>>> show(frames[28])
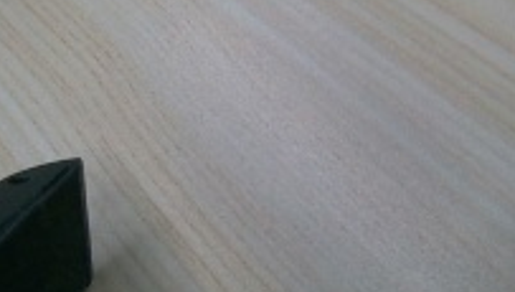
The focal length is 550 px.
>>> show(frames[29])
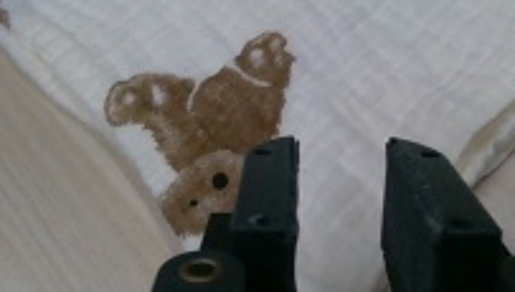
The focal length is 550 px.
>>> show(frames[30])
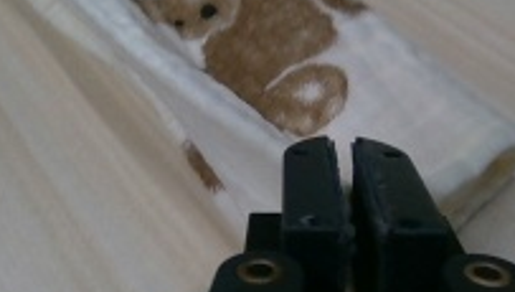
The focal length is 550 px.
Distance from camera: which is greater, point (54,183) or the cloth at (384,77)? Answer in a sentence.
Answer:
Point (54,183) is the more distant one.
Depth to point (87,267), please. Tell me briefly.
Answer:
About 13.8 centimetres from the camera.
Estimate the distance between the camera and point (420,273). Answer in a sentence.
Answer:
Point (420,273) sits about 7.2 centimetres away.
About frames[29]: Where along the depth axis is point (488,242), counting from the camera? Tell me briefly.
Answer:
Around 7.0 centimetres.
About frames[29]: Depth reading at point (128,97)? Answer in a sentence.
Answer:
The depth is 19.7 centimetres.
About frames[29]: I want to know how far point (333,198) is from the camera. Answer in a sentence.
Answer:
That's 15.6 centimetres.
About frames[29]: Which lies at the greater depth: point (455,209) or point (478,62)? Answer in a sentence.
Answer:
It's point (478,62).
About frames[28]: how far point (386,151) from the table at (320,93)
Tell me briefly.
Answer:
Approximately 1.9 centimetres.
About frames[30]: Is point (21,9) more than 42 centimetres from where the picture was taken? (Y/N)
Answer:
N
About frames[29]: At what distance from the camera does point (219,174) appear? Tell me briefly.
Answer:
Looks like 16.8 centimetres.
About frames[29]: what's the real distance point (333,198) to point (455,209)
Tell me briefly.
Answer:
About 8.1 centimetres apart.
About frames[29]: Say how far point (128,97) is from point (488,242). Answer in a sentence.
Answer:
My estimate is 15.1 centimetres.
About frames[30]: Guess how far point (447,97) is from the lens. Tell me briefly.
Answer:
11.1 centimetres or so.
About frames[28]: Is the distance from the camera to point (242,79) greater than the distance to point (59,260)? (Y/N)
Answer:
Y
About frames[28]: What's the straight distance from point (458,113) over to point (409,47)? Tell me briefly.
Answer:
About 1.9 centimetres, straight-line.
